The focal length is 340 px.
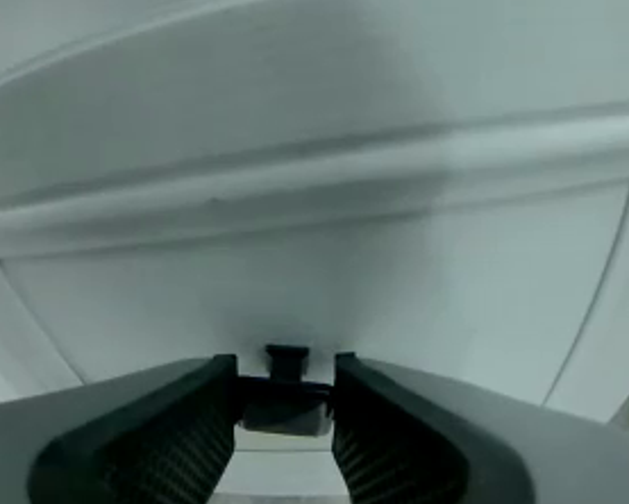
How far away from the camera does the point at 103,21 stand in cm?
14.4

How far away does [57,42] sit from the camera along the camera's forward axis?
149 mm

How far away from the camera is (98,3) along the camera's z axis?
13.8 centimetres

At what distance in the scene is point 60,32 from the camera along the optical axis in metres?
0.14

